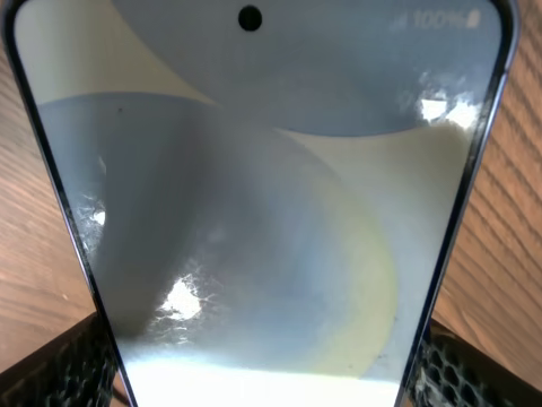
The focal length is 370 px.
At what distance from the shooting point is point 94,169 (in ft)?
0.218

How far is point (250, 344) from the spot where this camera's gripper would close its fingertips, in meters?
0.009

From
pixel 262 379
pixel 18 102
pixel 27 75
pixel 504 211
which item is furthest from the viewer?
pixel 504 211

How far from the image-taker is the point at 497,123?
0.136 m

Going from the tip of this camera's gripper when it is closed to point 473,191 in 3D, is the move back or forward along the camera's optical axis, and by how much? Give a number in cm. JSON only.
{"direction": "forward", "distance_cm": 6.3}

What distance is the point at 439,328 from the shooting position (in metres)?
0.084

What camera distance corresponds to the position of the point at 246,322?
0.272 ft

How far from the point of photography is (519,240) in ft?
0.595

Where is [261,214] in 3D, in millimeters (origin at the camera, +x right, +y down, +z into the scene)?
(-2, 2, 69)

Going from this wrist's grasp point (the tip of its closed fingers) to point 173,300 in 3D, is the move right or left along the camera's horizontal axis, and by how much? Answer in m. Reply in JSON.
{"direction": "left", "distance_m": 0.020}

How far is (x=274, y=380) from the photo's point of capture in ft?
0.306

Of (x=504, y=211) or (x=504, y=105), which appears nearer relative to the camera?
(x=504, y=105)

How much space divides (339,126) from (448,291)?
0.614 ft

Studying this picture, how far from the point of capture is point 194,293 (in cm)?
7.9

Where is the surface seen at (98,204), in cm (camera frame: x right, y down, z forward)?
(-3.3, 0.0, 7.0)

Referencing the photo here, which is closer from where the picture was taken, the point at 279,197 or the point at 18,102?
the point at 279,197

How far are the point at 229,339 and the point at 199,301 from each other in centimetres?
1.3

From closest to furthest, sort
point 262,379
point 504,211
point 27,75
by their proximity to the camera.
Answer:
1. point 27,75
2. point 262,379
3. point 504,211

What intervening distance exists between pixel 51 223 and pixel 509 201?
0.206m

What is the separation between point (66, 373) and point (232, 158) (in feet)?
0.170

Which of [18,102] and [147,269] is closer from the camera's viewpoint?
[147,269]

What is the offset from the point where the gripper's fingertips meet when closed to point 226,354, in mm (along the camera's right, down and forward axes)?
(-10, 3, -7)

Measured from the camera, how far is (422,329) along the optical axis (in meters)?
0.082

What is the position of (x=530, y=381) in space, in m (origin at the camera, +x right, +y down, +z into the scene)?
(0.220, 0.151, 0.309)

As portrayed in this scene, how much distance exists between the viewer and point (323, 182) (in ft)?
0.213

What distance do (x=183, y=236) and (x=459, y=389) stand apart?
62mm

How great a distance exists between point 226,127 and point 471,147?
0.040 metres
